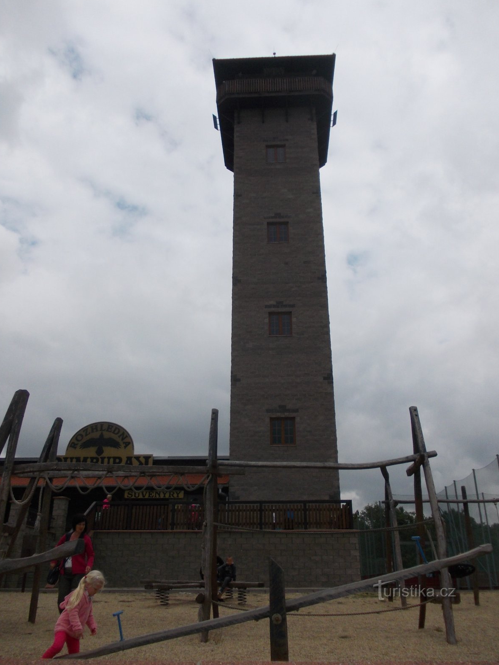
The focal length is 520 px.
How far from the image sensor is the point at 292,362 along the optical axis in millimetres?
20805

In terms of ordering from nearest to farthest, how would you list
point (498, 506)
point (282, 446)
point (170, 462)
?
point (498, 506), point (282, 446), point (170, 462)

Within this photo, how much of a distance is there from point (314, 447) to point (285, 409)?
183cm

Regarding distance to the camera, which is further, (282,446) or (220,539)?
(282,446)

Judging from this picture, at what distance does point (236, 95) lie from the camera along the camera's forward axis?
82.3 feet

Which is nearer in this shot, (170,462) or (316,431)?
(316,431)

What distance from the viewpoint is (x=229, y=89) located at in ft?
82.9

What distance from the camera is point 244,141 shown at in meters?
25.0

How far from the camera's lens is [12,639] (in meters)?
7.57

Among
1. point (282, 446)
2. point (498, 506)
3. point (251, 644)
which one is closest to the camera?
point (251, 644)

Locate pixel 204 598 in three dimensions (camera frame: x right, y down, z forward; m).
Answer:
(-0.67, 3.93, 7.63)

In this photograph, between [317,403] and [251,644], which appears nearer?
[251,644]

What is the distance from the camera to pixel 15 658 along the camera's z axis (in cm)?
349

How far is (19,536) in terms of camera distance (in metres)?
15.0

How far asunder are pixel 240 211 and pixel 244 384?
8097 millimetres

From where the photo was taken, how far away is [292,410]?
20.1 m

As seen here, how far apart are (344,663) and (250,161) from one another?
922 inches

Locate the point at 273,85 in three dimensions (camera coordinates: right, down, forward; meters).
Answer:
(1.19, -11.95, 24.97)

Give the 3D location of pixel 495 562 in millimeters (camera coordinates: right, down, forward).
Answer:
(7248, 6786, 15259)

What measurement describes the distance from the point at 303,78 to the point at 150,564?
73.0ft

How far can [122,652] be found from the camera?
6.83 metres

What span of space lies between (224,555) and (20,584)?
577 centimetres

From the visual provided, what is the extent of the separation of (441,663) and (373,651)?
143 inches
